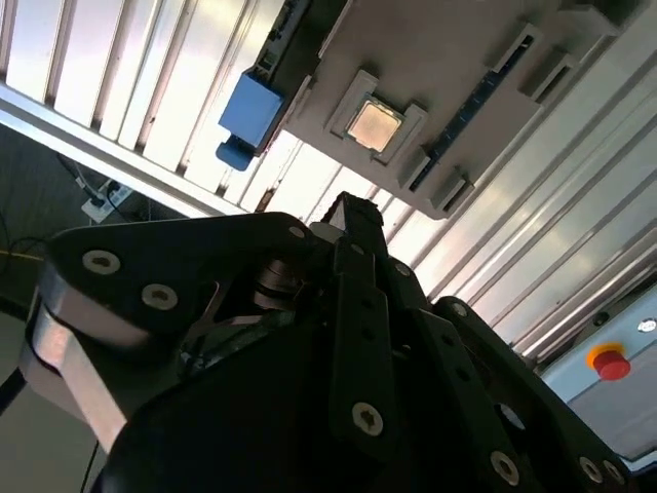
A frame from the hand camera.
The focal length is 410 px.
Query: Pick the nearer of the spot at <587, 251> and the spot at <422, 181>.
Options: the spot at <422, 181> | the spot at <587, 251>
Result: the spot at <422, 181>
Query: Pick the nearer of the spot at <140, 375> and the spot at <294, 27>.
Options: the spot at <294, 27> | the spot at <140, 375>
Result: the spot at <140, 375>
Query: Pick the nearer of the spot at <633, 146> and the spot at <260, 218>.
Options: the spot at <260, 218> | the spot at <633, 146>
Result: the spot at <260, 218>
Query: Estimate the camera's range to the spot at <256, 41>.
Options: 155 mm | 313 mm
Result: 313 mm
